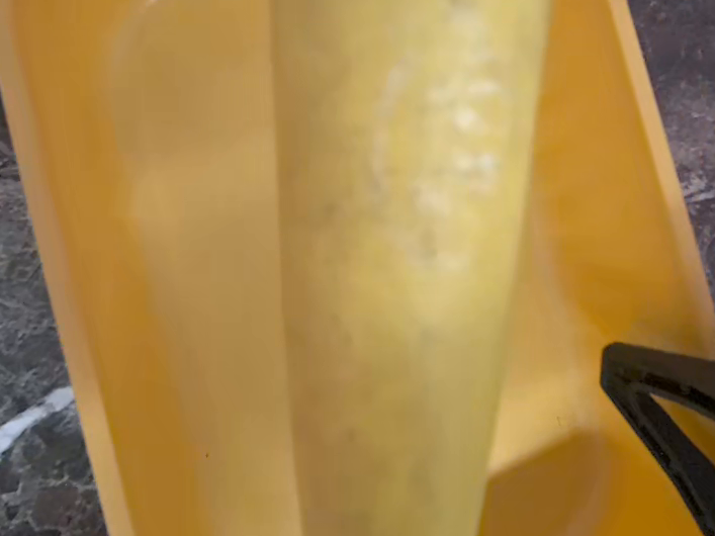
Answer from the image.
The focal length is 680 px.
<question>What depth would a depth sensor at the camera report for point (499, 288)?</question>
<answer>approximately 6.3cm</answer>
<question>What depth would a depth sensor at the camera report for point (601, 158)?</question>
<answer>approximately 20.4cm</answer>
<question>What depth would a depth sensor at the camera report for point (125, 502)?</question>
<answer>approximately 16.6cm</answer>
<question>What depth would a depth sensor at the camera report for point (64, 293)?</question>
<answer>approximately 16.7cm</answer>
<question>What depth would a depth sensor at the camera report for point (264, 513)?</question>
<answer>approximately 22.3cm</answer>
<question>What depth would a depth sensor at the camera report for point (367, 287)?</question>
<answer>approximately 6.0cm</answer>
